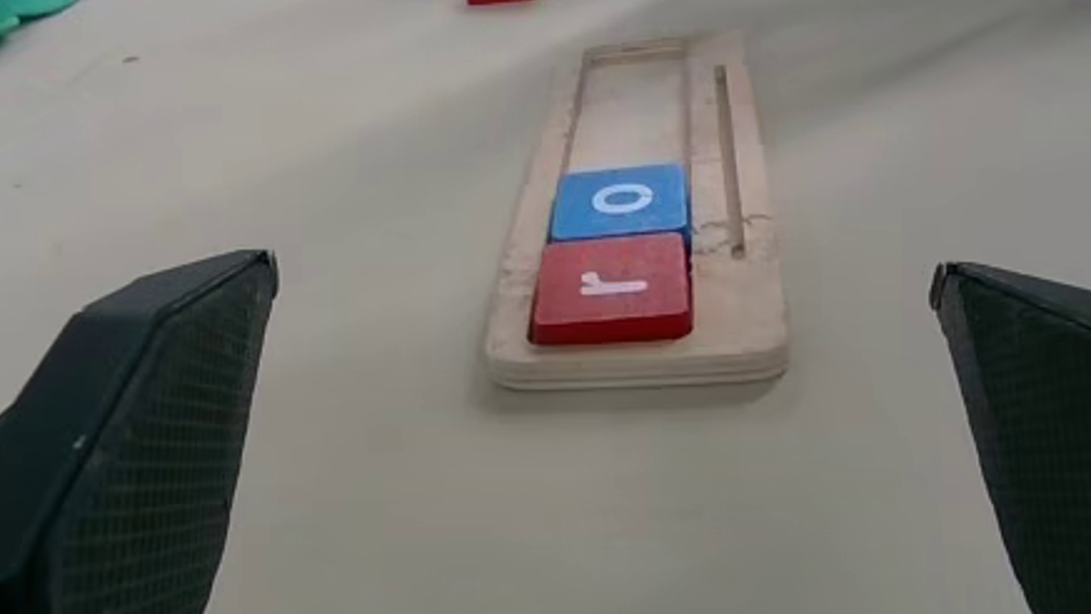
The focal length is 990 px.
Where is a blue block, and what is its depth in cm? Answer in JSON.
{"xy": [627, 200], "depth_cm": 22.8}
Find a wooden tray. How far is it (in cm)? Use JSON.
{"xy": [650, 101], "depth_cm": 28.8}
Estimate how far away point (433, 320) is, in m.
0.226
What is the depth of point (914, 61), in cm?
29.7
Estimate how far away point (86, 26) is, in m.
0.480
